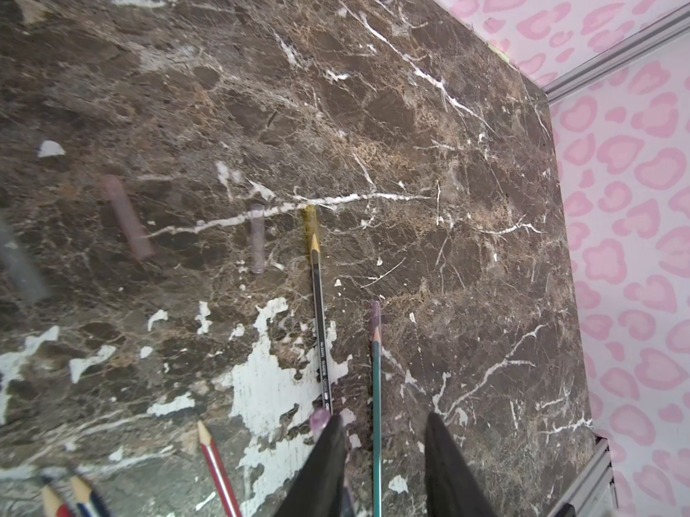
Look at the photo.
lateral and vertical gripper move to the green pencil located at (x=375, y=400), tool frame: 8 mm left, then 136 mm down
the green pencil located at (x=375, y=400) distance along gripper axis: 122 mm
